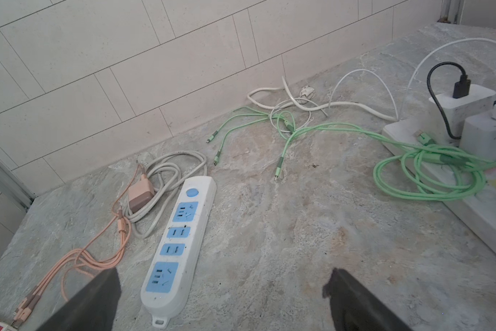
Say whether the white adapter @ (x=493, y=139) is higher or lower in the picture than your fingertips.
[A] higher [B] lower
A
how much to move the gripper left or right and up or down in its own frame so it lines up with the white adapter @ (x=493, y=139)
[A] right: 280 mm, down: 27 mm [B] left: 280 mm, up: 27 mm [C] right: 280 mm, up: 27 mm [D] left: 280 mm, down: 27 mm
A
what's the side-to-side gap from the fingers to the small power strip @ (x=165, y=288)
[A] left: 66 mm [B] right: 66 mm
A
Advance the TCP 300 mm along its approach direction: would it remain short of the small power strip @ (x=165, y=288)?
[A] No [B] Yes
A
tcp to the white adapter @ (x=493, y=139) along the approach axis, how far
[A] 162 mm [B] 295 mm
A
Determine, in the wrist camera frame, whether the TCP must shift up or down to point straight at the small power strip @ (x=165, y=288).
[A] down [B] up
A
